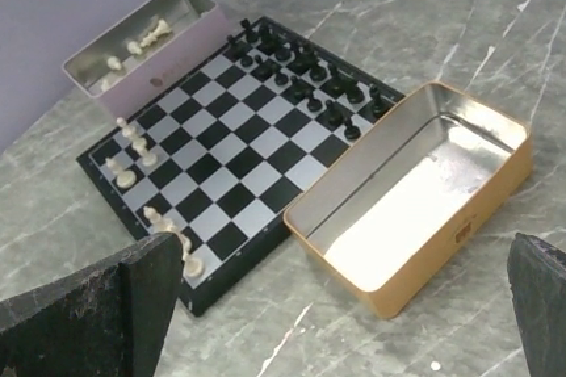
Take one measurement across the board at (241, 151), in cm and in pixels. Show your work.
Physical size ≈ 28.0 cm
Edge pixels: (136, 238), (349, 63)
Size in pixels = √((349 - 136)² + (238 - 63)²) = 276 px
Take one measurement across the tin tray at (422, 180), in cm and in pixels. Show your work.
Physical size ≈ 13.0 cm
Edge pixels: (362, 137), (468, 238)
Size in pixels = √((468 - 362)² + (238 - 137)²) = 146 px
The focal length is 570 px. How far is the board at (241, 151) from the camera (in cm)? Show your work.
Depth = focal length × physical size / size in pixels = 570 × 28.0 / 276 = 57.8 cm
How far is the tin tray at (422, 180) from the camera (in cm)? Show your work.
Depth = focal length × physical size / size in pixels = 570 × 13.0 / 146 = 50.8 cm
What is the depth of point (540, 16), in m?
0.61
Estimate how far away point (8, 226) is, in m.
0.63
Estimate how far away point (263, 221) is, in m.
0.52
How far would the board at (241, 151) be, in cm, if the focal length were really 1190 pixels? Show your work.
Depth = focal length × physical size / size in pixels = 1190 × 28.0 / 276 = 120.7 cm
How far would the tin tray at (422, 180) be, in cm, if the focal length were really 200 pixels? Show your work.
Depth = focal length × physical size / size in pixels = 200 × 13.0 / 146 = 17.8 cm
